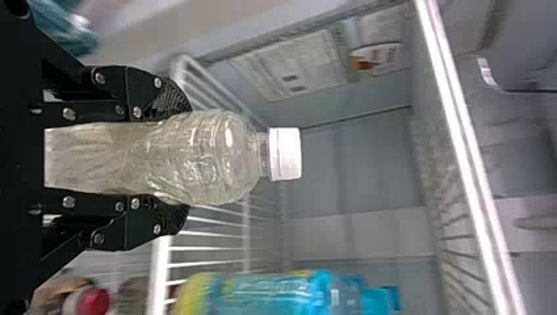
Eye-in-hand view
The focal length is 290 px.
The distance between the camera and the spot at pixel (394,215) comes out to 51.9 cm.
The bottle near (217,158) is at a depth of 14.4 cm.
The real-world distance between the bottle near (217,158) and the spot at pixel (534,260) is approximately 52.9 cm.
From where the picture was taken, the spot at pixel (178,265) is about 30.2 cm away.
